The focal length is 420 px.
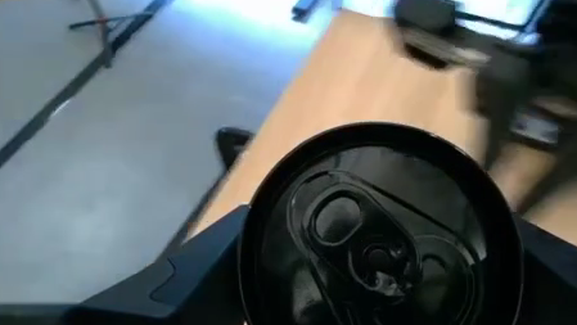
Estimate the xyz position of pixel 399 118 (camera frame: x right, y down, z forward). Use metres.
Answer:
(0.104, -0.041, 0.383)

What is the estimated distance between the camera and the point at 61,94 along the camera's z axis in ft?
6.07

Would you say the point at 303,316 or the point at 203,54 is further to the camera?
the point at 203,54

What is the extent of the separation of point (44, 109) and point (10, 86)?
0.24 meters

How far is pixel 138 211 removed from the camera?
1.50m

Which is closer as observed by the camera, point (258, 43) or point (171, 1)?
point (258, 43)

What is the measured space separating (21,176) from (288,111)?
1573mm

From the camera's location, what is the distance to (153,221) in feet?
4.84

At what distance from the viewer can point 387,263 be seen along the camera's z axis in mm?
86

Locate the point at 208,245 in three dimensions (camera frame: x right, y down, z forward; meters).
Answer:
(-0.015, 0.016, 0.082)

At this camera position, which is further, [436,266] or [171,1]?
[171,1]

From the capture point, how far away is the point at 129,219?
58.56 inches

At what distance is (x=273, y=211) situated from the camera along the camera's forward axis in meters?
0.09

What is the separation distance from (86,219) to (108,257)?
0.598 feet

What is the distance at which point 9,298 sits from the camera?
1344mm

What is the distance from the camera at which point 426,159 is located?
0.300ft

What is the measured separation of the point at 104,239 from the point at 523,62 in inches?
58.82
